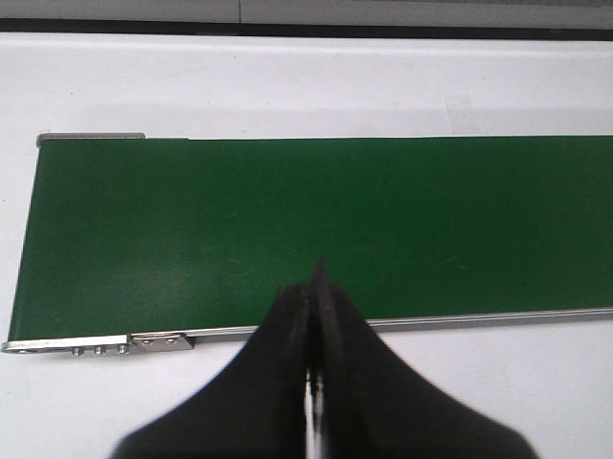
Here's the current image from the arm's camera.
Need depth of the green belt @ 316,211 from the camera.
~0.361m
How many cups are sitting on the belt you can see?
There are zero cups on the belt.
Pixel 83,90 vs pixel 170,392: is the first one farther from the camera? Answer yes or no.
yes
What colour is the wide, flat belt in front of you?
The belt is dark green.
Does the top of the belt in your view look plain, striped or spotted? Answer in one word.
Plain
